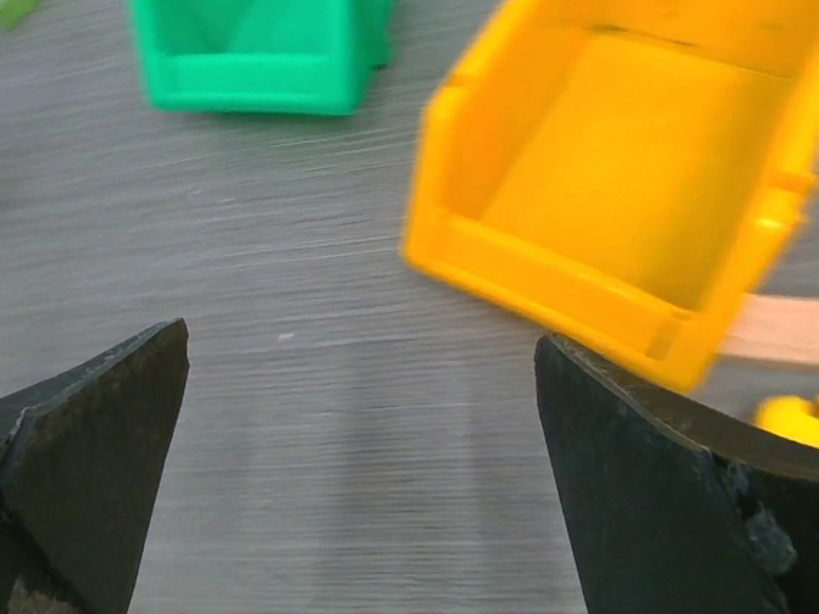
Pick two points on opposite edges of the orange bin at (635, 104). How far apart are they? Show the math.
True size ≈ 12.3 cm
Edges: (493, 15), (815, 168)
Size in the image = √((815 − 493)² + (168 − 15)²) = 357 px
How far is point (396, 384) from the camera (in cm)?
26.7
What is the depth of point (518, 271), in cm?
23.4
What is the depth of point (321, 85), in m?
0.30
